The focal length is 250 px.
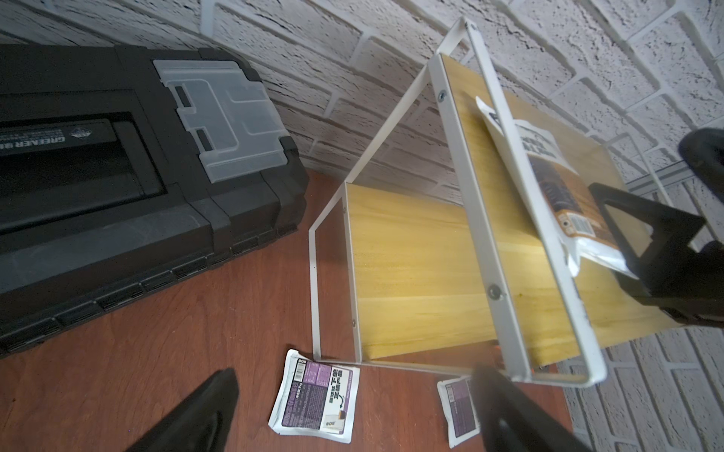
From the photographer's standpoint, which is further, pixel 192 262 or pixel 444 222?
pixel 444 222

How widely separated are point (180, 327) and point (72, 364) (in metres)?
0.100

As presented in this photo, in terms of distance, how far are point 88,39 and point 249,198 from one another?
0.972 feet

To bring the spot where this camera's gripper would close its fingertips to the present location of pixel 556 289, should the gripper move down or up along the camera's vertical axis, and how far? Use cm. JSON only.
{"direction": "up", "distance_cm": 1.9}

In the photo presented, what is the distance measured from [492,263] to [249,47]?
14.47 inches

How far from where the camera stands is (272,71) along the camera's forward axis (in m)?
0.351

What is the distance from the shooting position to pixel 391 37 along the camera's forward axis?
0.317m

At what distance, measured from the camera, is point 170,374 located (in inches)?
12.25

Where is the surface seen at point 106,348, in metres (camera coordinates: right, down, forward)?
(-0.290, 0.126, 0.293)

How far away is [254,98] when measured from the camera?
28.3 cm

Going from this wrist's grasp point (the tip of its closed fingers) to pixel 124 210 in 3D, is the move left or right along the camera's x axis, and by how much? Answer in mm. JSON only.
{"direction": "left", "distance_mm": 181}

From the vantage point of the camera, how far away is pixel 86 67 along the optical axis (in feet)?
0.718

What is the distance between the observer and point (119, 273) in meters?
0.219

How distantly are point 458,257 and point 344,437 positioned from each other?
294 millimetres

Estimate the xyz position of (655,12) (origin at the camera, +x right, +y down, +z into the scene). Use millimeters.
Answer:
(348, -240, 296)

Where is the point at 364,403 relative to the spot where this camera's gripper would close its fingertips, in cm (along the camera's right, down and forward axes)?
(1.2, 20.5, 31.0)

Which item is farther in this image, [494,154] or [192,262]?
[192,262]

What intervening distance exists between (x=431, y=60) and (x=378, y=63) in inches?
7.23

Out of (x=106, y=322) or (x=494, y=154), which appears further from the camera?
(x=106, y=322)

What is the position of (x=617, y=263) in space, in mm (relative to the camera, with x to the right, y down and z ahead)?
(157, 17, 152)

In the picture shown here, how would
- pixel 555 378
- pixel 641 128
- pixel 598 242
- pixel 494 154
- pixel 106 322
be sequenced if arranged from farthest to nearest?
pixel 641 128 > pixel 106 322 > pixel 494 154 > pixel 598 242 > pixel 555 378

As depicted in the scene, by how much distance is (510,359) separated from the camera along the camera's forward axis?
124 mm

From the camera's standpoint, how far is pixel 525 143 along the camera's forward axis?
6.25 inches

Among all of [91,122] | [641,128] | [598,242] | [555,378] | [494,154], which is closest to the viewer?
[555,378]

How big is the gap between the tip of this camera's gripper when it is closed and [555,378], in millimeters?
86

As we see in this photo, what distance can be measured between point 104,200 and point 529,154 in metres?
0.299

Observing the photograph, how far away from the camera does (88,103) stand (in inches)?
8.27
